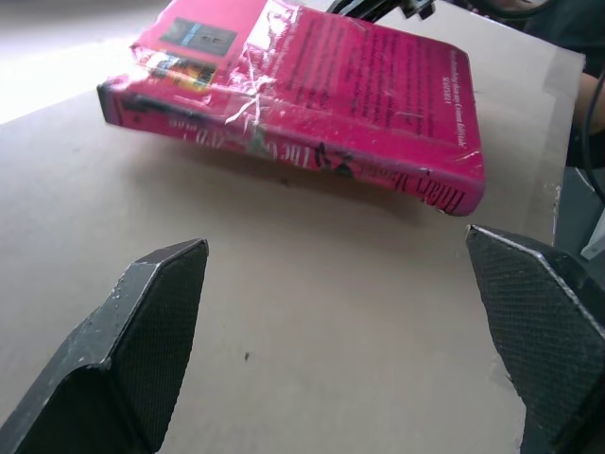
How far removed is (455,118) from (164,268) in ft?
0.613

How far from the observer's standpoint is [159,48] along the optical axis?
0.196m

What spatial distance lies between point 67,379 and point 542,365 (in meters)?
0.081

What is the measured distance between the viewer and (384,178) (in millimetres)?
181

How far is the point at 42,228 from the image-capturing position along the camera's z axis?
0.523 ft

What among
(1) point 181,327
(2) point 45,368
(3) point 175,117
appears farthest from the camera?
(3) point 175,117

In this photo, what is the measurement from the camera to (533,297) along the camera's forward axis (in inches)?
2.85

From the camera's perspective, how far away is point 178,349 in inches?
3.07

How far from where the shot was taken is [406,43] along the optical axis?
0.800 feet

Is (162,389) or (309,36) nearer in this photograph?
(162,389)

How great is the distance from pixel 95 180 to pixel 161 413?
148mm

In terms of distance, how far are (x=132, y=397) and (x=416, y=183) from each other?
0.508 feet

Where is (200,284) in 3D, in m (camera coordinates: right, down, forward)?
(-0.026, 0.014, 0.095)

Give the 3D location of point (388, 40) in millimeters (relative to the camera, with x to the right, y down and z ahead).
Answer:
(57, -123, 243)

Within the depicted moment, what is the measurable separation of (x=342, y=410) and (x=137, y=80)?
171mm

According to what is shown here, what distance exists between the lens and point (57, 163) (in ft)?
0.605

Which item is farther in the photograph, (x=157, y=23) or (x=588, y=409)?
(x=157, y=23)

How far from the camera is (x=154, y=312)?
6.8cm

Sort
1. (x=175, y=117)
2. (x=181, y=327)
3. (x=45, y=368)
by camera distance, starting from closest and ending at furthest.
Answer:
(x=45, y=368), (x=181, y=327), (x=175, y=117)

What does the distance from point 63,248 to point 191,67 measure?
108mm

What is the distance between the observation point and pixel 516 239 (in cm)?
8.1

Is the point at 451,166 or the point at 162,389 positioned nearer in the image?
the point at 162,389

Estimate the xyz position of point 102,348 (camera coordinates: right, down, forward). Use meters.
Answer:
(-0.031, 0.019, 0.057)
